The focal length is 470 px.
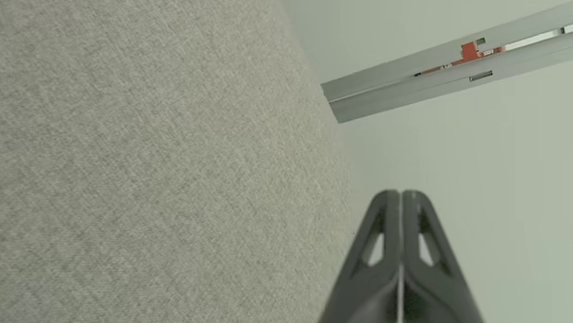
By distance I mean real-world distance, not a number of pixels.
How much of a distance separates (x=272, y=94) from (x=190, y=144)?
0.320 feet

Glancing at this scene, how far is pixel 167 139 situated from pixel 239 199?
0.053 m

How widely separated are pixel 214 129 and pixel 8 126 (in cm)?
10.3

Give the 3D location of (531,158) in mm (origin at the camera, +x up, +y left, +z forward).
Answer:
(6, -390, 697)

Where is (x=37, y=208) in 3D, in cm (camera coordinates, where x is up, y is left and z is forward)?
(-1.6, 8.1, 17.2)

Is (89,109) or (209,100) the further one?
(209,100)

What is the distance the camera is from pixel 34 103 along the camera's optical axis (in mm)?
182

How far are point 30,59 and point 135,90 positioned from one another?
4.4 centimetres

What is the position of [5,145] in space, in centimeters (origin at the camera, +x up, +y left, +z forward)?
(0.5, 8.9, 17.0)

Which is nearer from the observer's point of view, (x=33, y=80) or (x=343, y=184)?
(x=33, y=80)

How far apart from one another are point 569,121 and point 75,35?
0.674 m

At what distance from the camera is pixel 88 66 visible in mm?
205

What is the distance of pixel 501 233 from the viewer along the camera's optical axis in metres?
0.780

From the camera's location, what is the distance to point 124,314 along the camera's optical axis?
188 millimetres

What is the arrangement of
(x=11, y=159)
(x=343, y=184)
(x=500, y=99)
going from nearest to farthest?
(x=11, y=159)
(x=343, y=184)
(x=500, y=99)

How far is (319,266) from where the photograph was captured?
0.314 meters

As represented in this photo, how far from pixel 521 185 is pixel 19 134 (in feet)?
2.391

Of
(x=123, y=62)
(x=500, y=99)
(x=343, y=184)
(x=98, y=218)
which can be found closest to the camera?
(x=98, y=218)

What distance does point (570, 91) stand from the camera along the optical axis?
628mm

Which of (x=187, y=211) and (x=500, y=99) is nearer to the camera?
(x=187, y=211)

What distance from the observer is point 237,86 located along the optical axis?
11.40 inches

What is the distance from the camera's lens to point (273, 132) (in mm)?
310

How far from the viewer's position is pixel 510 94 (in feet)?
2.170
